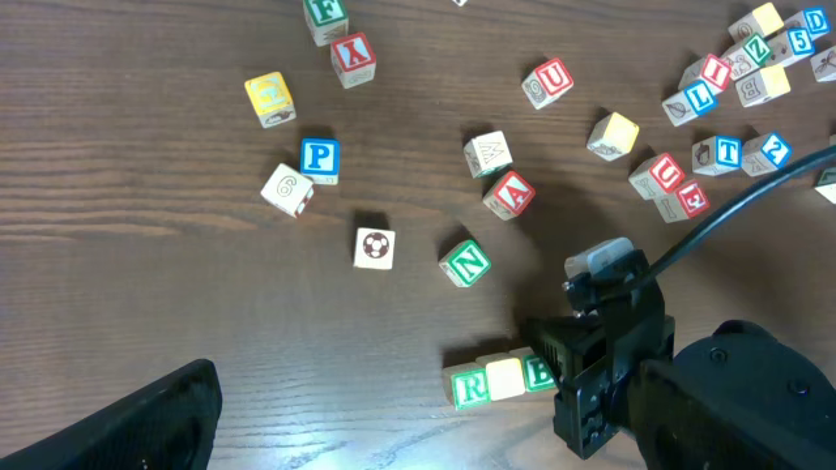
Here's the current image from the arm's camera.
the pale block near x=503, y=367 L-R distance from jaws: right 67 mm
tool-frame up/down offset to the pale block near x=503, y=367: down 176 mm
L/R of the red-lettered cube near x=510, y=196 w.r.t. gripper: right
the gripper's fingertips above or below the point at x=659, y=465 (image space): above
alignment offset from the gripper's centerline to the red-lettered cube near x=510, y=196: right 77 mm, down 59 mm
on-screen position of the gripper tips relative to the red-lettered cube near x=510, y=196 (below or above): below
